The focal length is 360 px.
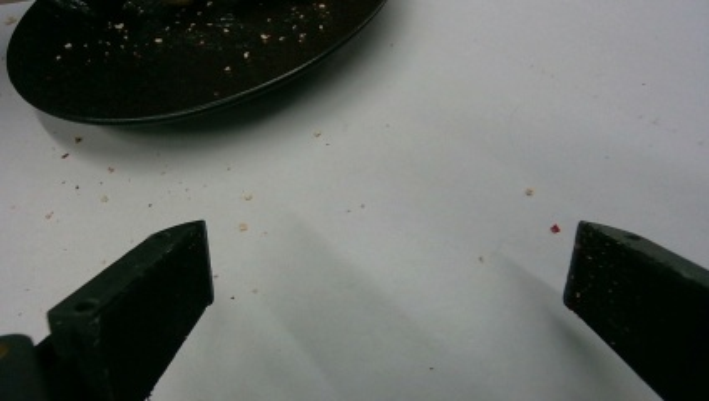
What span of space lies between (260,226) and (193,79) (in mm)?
82

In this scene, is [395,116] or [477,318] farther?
[395,116]

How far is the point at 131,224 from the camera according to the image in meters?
0.141

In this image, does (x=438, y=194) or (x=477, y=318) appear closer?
(x=477, y=318)

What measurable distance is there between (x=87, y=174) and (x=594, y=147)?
8.14 inches

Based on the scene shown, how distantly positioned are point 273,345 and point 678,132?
15.6 cm

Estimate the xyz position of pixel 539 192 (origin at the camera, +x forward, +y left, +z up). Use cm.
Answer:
(12.3, -6.3, 0.2)

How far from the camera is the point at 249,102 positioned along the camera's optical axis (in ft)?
0.559

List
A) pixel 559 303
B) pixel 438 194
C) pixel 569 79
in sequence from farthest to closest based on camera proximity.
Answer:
pixel 569 79 > pixel 438 194 > pixel 559 303

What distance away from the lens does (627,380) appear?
9.1 centimetres

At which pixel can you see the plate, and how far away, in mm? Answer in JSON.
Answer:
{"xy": [151, 76], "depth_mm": 173}

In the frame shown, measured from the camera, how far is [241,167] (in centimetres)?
14.9

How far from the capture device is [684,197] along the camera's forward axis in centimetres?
11.5

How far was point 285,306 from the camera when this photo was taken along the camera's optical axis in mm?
114

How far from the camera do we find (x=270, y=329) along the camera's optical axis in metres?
0.111

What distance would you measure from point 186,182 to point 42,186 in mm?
70

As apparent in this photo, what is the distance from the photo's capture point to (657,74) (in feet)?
0.474

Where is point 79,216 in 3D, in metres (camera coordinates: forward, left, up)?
(0.147, 0.112, -0.007)
